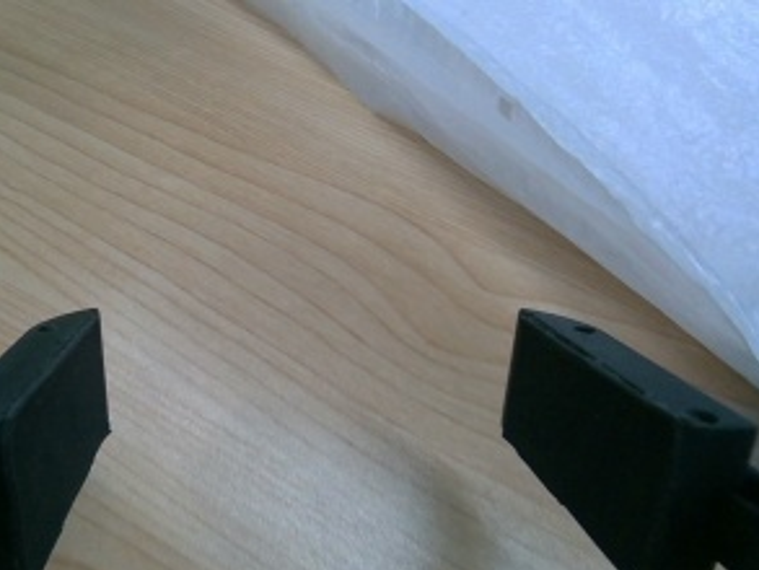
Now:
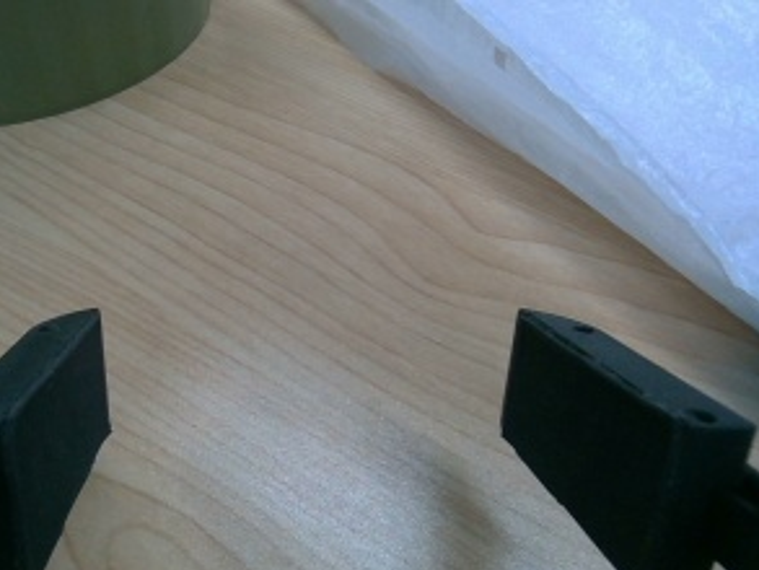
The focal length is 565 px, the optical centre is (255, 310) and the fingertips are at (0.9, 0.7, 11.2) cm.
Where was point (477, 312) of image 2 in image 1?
[484, 379]
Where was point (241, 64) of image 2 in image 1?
[236, 103]
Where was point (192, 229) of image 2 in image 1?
[185, 284]
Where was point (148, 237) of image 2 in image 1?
[138, 292]
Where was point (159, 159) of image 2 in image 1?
[150, 205]
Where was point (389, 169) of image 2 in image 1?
[391, 220]
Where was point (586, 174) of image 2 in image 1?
[595, 231]
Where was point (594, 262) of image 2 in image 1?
[605, 325]
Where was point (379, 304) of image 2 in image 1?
[380, 370]
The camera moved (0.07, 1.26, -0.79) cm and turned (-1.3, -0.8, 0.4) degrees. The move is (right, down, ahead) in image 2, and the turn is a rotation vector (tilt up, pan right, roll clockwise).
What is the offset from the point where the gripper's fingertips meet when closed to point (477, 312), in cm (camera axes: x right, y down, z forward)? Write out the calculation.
In image 1: (484, 379)
Lens distortion: small
Without the rotation = (484, 379) rotated by (1.3, 0.8, -0.4) degrees = (493, 365)
Disparity in y = 365 - 312 = 53 px
Pixels from centre = 365 - 310 = 55 px
Depth = (focal length * move down - pixels from centre * move ahead) / disparity = (565 * 1.26 - 55 * (-0.79)) / 53 = (711.9 - (-43.45)) / 53 = 755.35 / 53 = 14.3 cm
Right of the camera = (x - centre x) * depth / focal length = (477 - 255) * 14.3 / 565 = 5.6 cm
Down from the camera = (y - centre y) * depth / focal length = (312 - 310) * 14.3 / 565 = 0.1 cm
From the fingertips = (right, down, depth) - fingertips = (5.6, 0.1, 14.3) - (0.9, 0.7, 11.2) = (4.7, -0.6, 3.1) cm
Would closing now pinch that exact spot? no
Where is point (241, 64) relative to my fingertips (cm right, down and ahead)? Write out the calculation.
In image 1: (236, 103)
Lens distortion: small
Without the rotation = (236, 103) rotated by (1.3, 0.8, -0.4) degrees = (242, 89)
Disparity in y = 89 - 64 = 25 px
Pixels from centre = 89 - 310 = -221 px
Depth = (focal length * move down - pixels from centre * move ahead) / disparity = (565 * 1.26 - (-221) * (-0.79)) / 25 = (711.9 - 174.59) / 25 = 537.31 / 25 = 21.5 cm
Right of the camera = (x - centre x) * depth / focal length = (241 - 255) * 21.5 / 565 = -0.5 cm
Down from the camera = (y - centre y) * depth / focal length = (64 - 310) * 21.5 / 565 = -9.4 cm
From the fingertips = (right, down, depth) - fingertips = (-0.5, -9.4, 21.5) - (0.9, 0.7, 11.2) = (-1.4, -10.1, 10.3) cm
Would closing now pinch that exact spot? no
